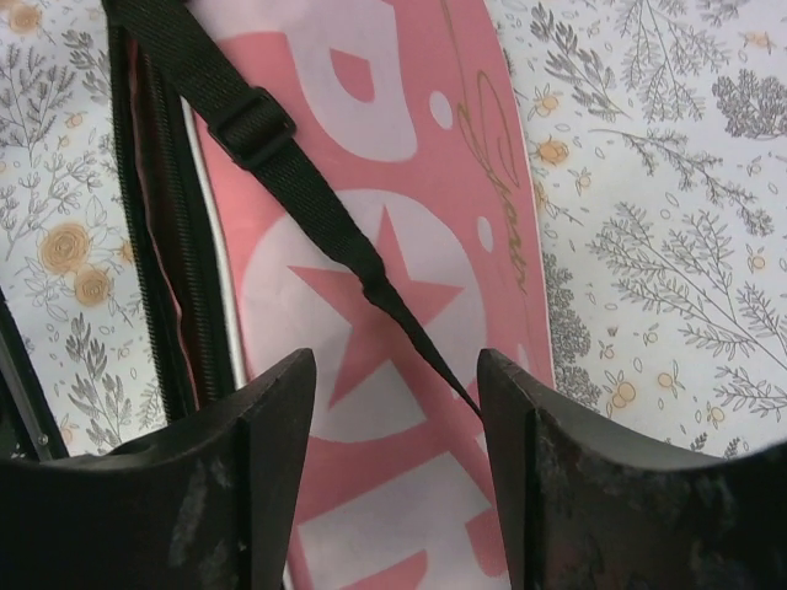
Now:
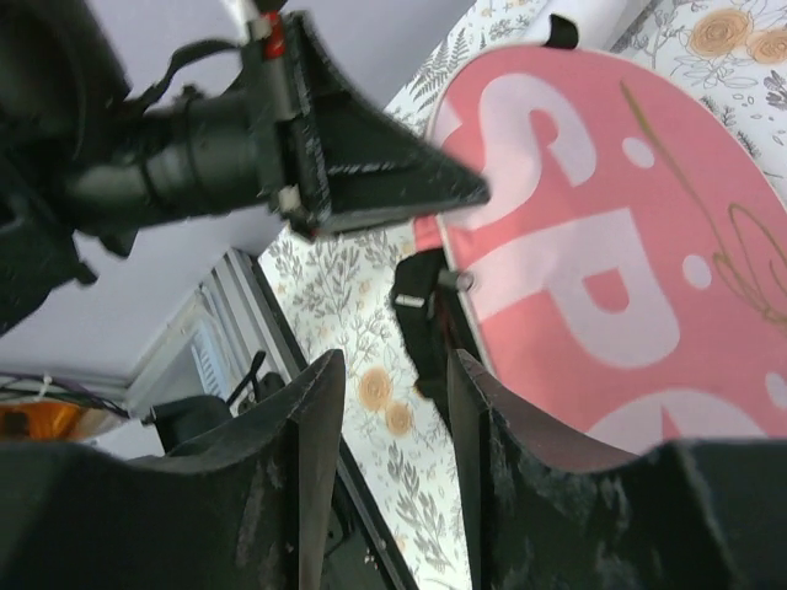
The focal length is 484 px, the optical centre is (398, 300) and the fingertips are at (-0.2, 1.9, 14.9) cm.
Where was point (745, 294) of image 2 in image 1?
[476, 151]
